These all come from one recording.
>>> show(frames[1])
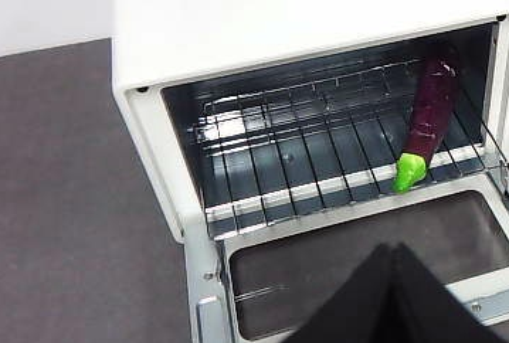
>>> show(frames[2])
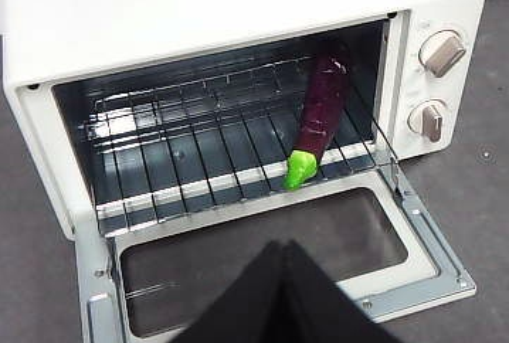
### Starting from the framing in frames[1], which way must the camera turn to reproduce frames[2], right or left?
Right

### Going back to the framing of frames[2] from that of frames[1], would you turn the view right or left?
Right

